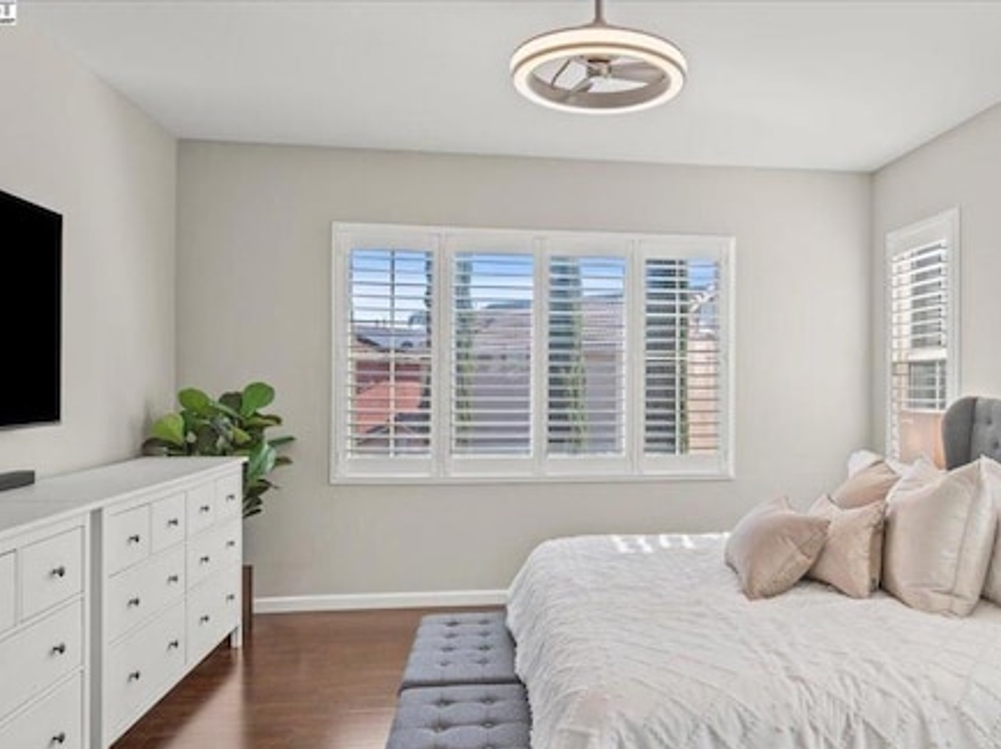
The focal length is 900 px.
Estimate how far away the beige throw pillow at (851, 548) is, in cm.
297.5
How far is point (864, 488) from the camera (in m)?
3.305
